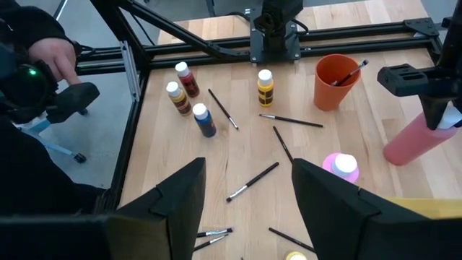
If the image is cropped to the columns between its left edge and the cup's center, is the pink paint bottle at pixel <417, 139>'s center inside the crop?
(A) no
(B) yes
A
A person faces the camera. To push the cup toward the pink paint bottle at pixel <417, 139>, which way should they slide it, their right or left?
(A) left
(B) right
A
Discarding the one that sits lower in the picture, which of the cup or the pink paint bottle at pixel <417, 139> is kept?
(A) the cup
(B) the pink paint bottle
A
